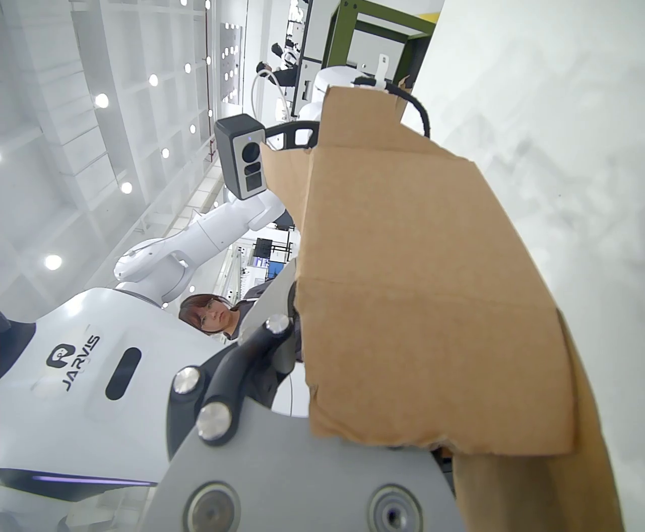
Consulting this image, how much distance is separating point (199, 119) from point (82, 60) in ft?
9.779

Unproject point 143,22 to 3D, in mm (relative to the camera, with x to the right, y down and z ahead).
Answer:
(-3170, -4374, 4042)

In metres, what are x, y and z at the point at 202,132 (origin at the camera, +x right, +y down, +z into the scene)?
(-3.082, -3.434, 6.539)

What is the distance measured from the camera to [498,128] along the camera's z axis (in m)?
0.276

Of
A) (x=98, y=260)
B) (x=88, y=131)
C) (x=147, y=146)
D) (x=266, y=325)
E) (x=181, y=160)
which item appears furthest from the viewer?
(x=181, y=160)

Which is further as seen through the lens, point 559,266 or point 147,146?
point 147,146

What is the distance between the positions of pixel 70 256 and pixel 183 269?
4962 mm

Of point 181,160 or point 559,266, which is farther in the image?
point 181,160

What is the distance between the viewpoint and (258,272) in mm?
5696

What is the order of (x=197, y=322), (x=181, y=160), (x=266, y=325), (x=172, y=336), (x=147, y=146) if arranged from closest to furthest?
(x=266, y=325) < (x=172, y=336) < (x=197, y=322) < (x=147, y=146) < (x=181, y=160)

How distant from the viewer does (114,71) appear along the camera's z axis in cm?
381.5

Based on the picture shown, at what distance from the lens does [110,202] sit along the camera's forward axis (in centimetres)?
431.3

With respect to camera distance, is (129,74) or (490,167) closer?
(490,167)

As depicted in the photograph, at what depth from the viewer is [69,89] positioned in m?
3.277

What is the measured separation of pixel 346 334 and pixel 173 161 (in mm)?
7028

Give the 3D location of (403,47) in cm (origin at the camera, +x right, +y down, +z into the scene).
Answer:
(30.9, -70.4, 75.6)

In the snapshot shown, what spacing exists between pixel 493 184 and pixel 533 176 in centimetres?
5.0

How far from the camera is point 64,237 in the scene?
11.955 ft

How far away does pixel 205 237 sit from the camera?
495 millimetres

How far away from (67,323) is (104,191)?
5.307 meters

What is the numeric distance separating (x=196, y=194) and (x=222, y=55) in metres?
3.680

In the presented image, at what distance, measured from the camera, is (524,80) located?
24.1cm

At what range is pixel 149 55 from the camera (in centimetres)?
439.2
